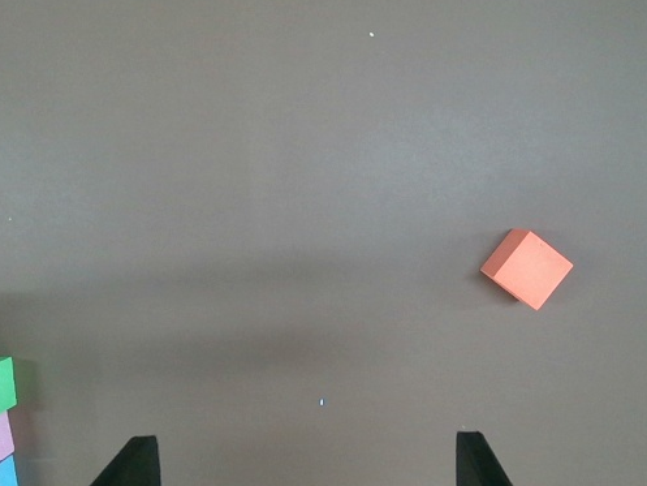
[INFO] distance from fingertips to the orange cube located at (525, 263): 42cm
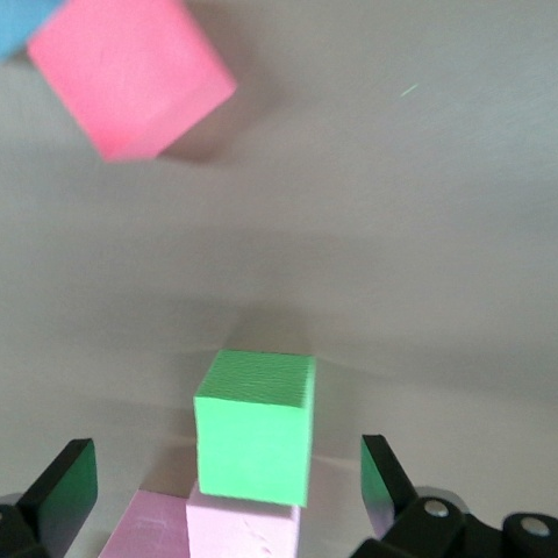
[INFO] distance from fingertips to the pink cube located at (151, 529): 19cm
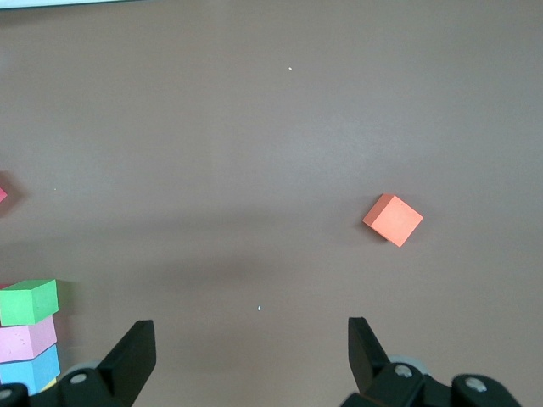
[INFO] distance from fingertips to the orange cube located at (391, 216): 41cm
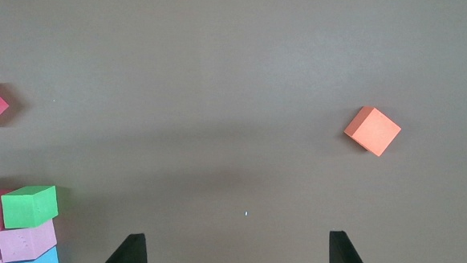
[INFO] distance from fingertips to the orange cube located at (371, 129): 42cm
